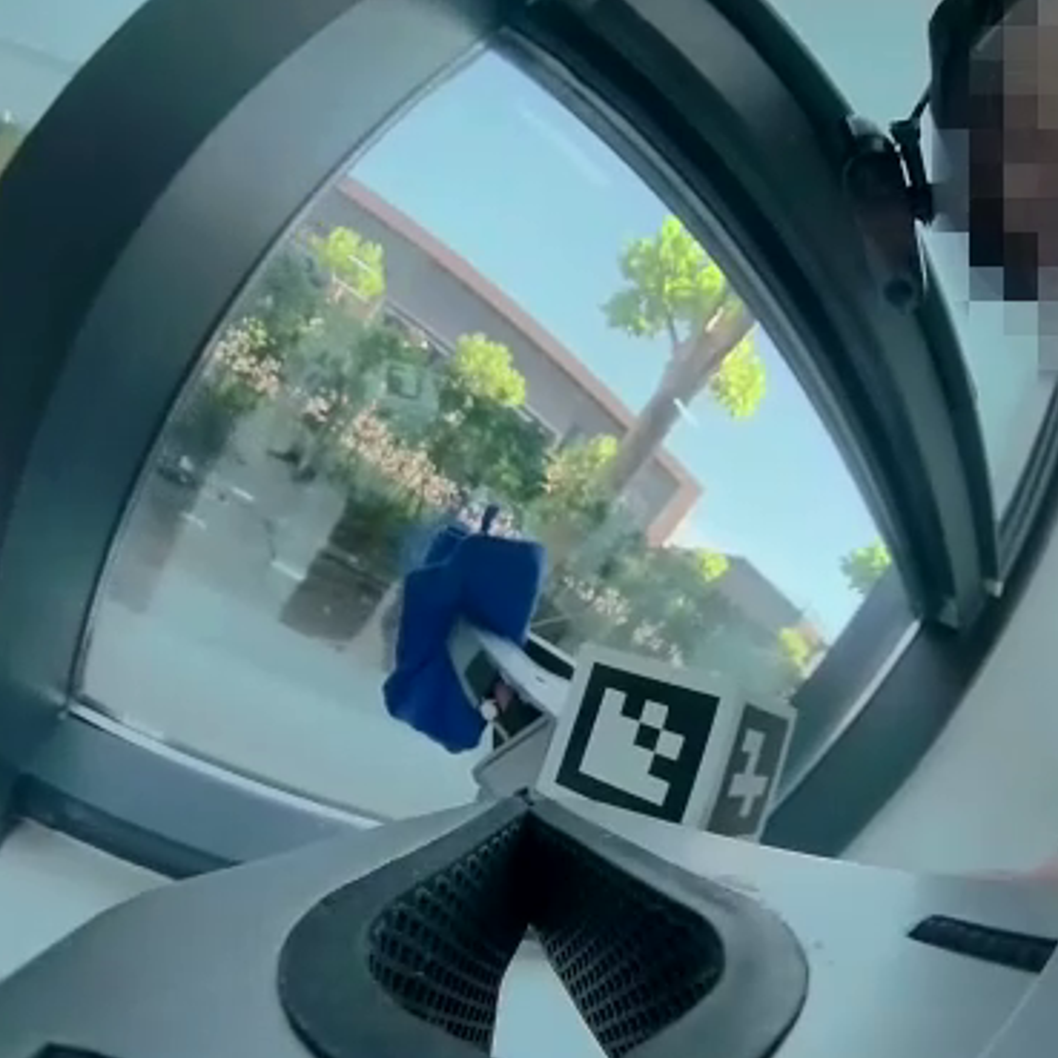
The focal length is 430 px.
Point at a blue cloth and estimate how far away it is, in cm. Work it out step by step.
Position in the image: (437, 629)
Endpoints: (431, 738), (487, 527)
Apparent span = sqrt((487 - 431)**2 + (738 - 527)**2) = 218 px
Actual span ~ 13.8 cm
Distance = focal length * actual span / apparent span = 430 * 13.8 / 218 = 27.2 cm
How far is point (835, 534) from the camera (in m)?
0.475
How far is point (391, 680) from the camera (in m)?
0.268
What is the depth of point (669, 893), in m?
0.064
